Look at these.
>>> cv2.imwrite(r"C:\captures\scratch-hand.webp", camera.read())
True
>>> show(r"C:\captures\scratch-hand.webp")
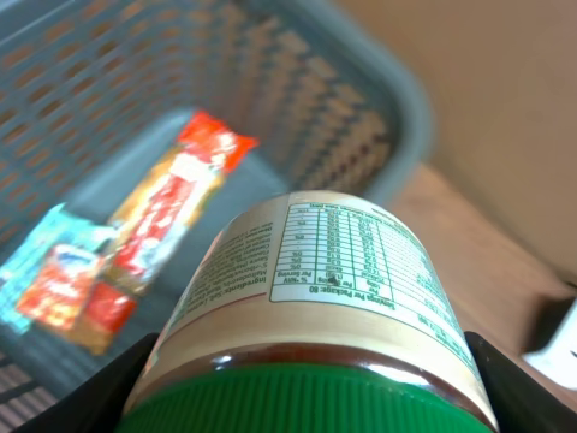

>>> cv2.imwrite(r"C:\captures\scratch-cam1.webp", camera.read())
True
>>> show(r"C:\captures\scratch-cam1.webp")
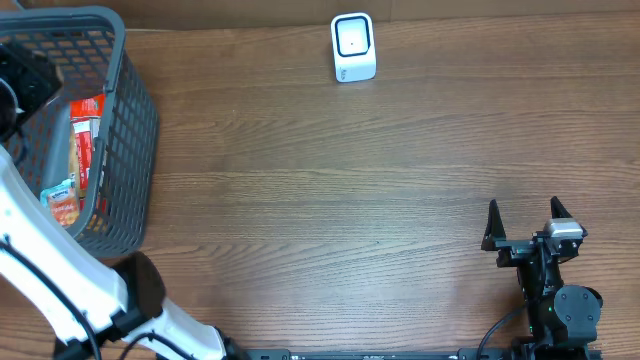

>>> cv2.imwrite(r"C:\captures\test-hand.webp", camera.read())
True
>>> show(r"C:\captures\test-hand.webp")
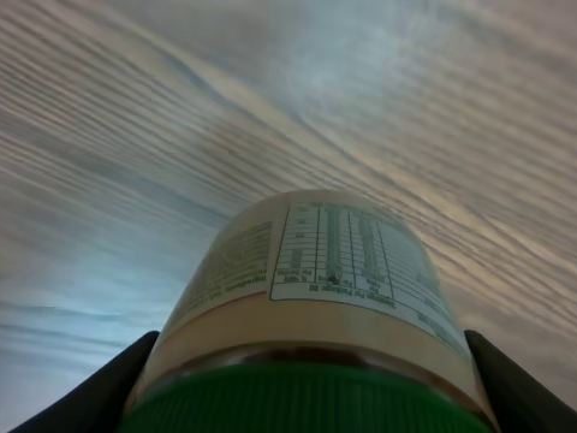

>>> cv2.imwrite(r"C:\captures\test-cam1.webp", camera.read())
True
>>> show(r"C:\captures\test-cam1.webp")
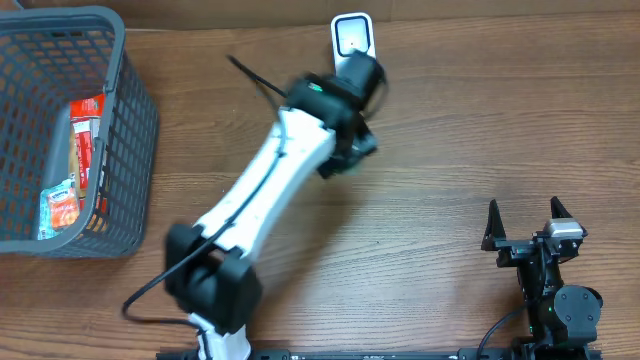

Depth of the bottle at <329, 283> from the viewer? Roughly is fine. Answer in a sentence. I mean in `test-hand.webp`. The distance between the lens and the bottle at <329, 283> is 7 cm.
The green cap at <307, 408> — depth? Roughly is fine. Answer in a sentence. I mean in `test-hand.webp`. The photo places the green cap at <307, 408> at a depth of 5 cm.
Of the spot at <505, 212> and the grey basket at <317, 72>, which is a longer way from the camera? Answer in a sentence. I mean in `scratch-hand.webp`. Depth comparison of the spot at <505, 212> and the grey basket at <317, 72>: the farther is the spot at <505, 212>.
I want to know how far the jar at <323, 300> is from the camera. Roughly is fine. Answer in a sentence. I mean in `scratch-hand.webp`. The camera sees the jar at <323, 300> at a depth of 7 cm.
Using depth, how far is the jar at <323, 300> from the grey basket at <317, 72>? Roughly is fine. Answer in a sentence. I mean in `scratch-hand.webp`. The vector from the jar at <323, 300> to the grey basket at <317, 72> has a length of 32 cm.
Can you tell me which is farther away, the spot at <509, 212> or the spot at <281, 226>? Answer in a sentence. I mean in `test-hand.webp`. For the spot at <509, 212> versus the spot at <281, 226>, the deeper object is the spot at <509, 212>.
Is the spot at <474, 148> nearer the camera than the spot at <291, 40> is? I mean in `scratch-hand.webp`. No
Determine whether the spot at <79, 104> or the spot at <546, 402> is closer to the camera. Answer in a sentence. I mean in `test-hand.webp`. Of the spot at <546, 402> and the spot at <79, 104>, the one nearer the lens is the spot at <546, 402>.
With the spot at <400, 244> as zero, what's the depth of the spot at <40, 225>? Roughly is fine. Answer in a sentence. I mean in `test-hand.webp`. How much farther the spot at <40, 225> is than the spot at <400, 244> from the camera: 14 cm.
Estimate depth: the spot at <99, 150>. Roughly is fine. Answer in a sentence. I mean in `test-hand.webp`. The range from the camera to the spot at <99, 150> is 22 cm.
